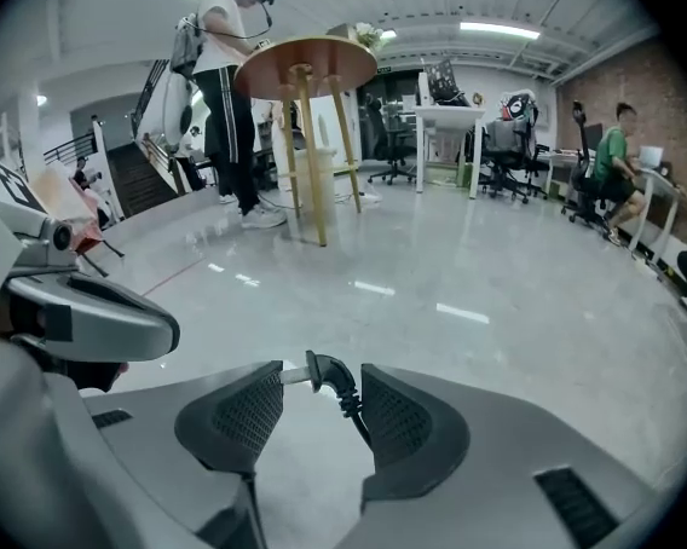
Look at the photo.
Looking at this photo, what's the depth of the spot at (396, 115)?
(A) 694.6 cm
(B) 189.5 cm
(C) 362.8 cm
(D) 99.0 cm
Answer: C
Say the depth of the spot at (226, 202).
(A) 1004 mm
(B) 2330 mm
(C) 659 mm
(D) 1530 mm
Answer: B
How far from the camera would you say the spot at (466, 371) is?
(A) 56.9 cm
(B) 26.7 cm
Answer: B
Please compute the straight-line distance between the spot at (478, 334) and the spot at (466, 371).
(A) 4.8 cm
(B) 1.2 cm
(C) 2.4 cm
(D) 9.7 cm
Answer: D
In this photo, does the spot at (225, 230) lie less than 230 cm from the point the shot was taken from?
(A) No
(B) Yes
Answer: B
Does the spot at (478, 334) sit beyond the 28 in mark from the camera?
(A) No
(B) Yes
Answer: A
